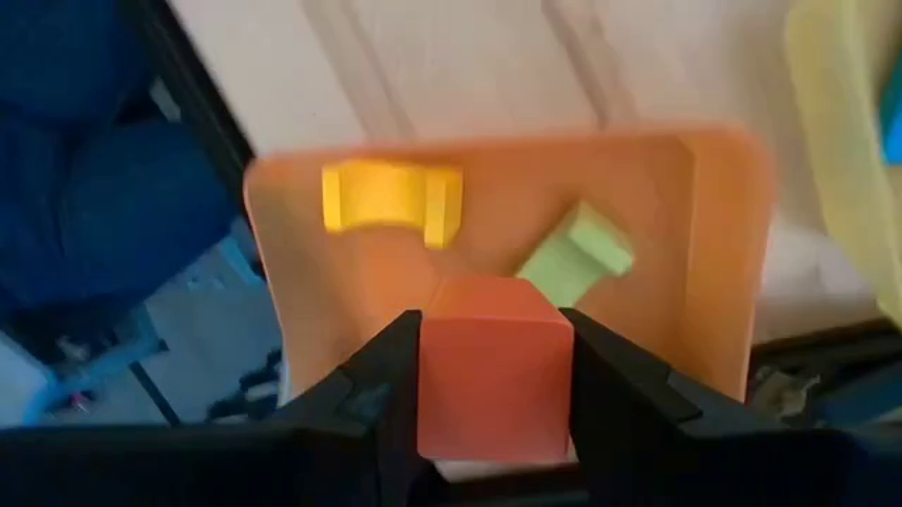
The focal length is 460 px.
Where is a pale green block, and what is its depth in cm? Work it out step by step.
Position in the image: (584, 254)
Edges: (548, 235), (598, 279)
Span in pixels = sqrt((598 - 548)^2 + (279 - 235)^2) = 67 px
True span: about 2.9 cm
Depth = focal length * true span / span in pixels = 460 * 2.9 / 67 = 19.9 cm
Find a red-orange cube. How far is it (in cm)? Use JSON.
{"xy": [496, 335], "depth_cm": 8.7}
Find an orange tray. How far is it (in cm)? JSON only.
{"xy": [678, 182], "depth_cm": 19.8}
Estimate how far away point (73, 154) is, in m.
0.63
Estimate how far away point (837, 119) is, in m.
0.17
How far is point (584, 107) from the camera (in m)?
0.20
